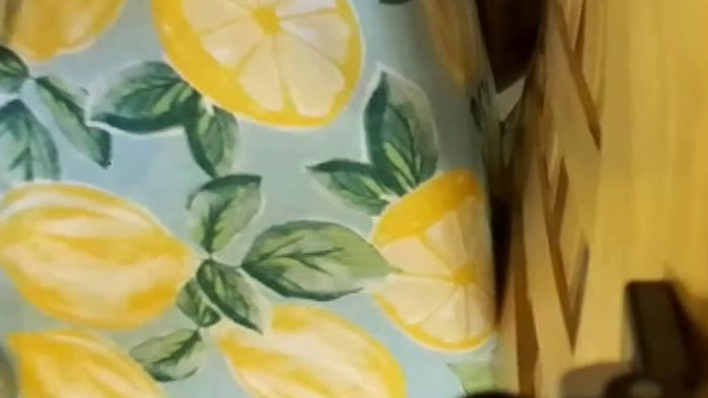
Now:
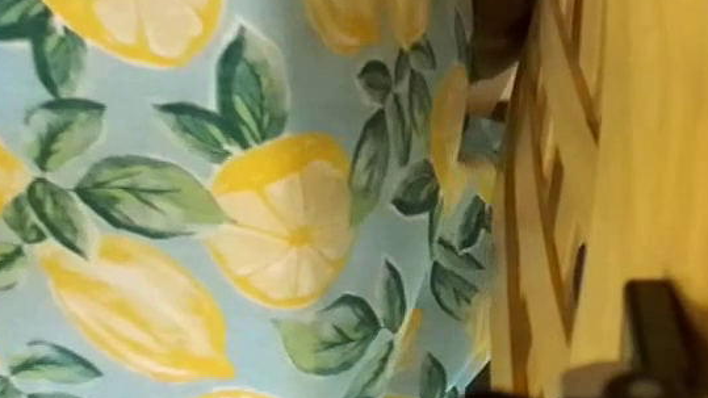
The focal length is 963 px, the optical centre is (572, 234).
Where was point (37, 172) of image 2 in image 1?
[204, 255]
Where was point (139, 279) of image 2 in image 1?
[314, 344]
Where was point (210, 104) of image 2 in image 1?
[362, 156]
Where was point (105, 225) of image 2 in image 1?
[275, 295]
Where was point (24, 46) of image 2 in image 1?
[178, 133]
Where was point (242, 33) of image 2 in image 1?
[384, 79]
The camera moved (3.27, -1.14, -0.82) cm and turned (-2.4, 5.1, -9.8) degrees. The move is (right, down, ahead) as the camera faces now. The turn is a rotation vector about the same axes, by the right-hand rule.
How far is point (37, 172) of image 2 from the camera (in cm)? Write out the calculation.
Match in image 1: (204, 255)
Lens distortion: small
Corrected for the turn = (204, 255) rotated by (2.4, -5.1, 9.8) degrees = (107, 142)
Disparity in x = 107 - 37 = 70 px
Pixels from centre = 107 - 572 = -465 px
Depth = (focal length * move right - pixels from centre * move ahead) / disparity = (963 * 3.27 - (-465) * (-0.82)) / 70 = (3149.01 - 381.3) / 70 = 2767.71 / 70 = 39.5 cm
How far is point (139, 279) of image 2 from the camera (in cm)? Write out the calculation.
Match in image 1: (314, 344)
Lens distortion: small
Corrected for the turn = (314, 344) rotated by (2.4, -5.1, 9.8) degrees = (209, 252)
Disparity in x = 209 - 139 = 70 px
Pixels from centre = 209 - 572 = -363 px
Depth = (focal length * move right - pixels from centre * move ahead) / disparity = (963 * 3.27 - (-363) * (-0.82)) / 70 = (3149.01 - 297.66) / 70 = 2851.35 / 70 = 40.7 cm
